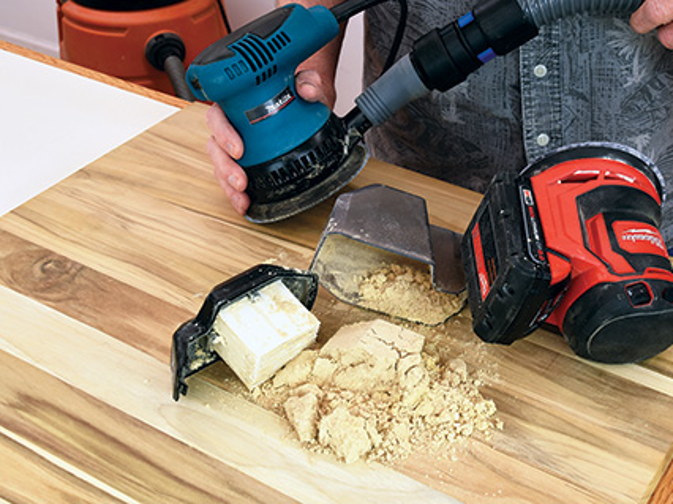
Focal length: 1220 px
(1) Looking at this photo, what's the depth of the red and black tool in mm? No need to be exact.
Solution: 955
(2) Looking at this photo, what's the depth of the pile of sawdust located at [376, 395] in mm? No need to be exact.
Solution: 957
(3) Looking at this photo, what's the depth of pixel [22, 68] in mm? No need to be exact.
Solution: 1421
